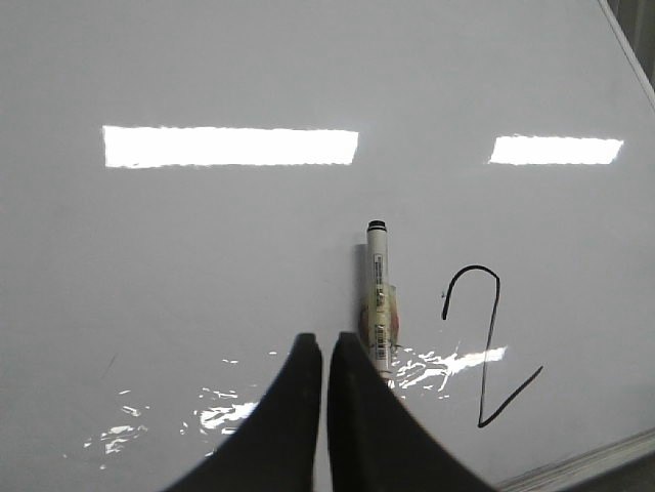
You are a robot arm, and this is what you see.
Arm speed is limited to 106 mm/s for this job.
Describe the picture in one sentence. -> Two dark gripper fingers point toward a white marker with a black end on a glossy, pale grey surface that has a bent black line on it and bright light reflections.
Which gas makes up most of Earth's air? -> Nitrogen
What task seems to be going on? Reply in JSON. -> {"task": "picking up or handling a marker on a whiteboard-like surface"}
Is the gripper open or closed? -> It is nearly closed, with only a narrow gap between the fingers.
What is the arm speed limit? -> The arm speed limit is 106 mm/s.
Say the depth of the marker at <377, 296>. I need it in millimetres. Reply in plain English. -> Looks like 353 mm.
